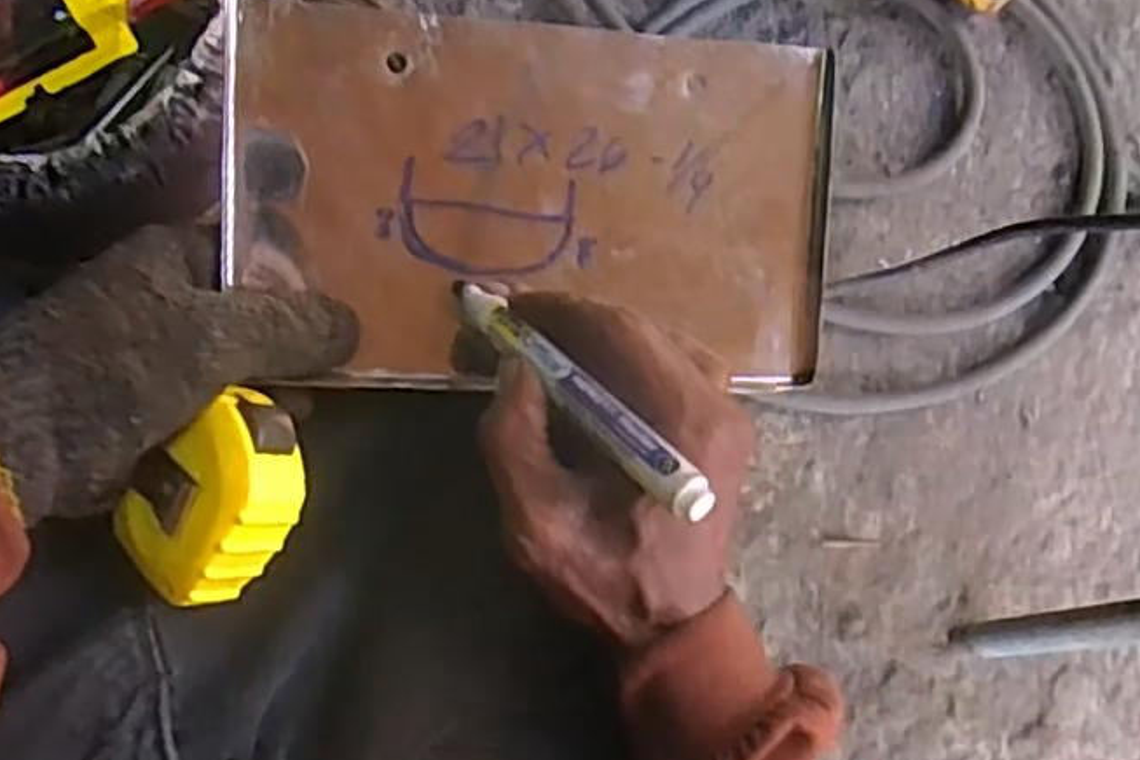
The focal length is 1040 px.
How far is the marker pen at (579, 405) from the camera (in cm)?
35.4
